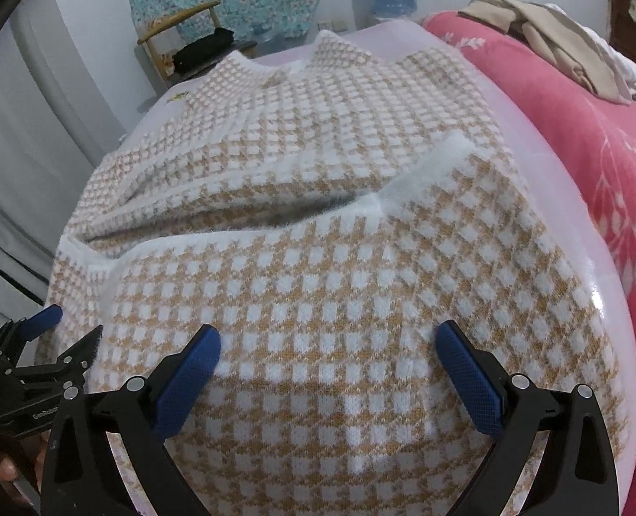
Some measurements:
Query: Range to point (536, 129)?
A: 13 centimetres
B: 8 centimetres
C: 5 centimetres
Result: A: 13 centimetres
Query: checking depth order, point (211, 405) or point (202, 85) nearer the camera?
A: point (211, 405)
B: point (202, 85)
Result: A: point (211, 405)
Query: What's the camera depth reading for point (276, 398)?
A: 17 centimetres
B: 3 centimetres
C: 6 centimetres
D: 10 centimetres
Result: D: 10 centimetres
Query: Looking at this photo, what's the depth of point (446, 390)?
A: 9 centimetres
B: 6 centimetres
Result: A: 9 centimetres
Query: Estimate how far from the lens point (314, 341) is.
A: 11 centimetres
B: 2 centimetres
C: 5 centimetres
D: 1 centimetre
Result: A: 11 centimetres
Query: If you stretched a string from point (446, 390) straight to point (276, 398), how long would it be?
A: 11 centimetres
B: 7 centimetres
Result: B: 7 centimetres
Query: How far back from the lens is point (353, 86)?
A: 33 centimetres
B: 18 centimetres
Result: B: 18 centimetres
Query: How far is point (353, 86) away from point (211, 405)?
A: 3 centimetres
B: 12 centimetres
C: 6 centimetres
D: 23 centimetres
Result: D: 23 centimetres
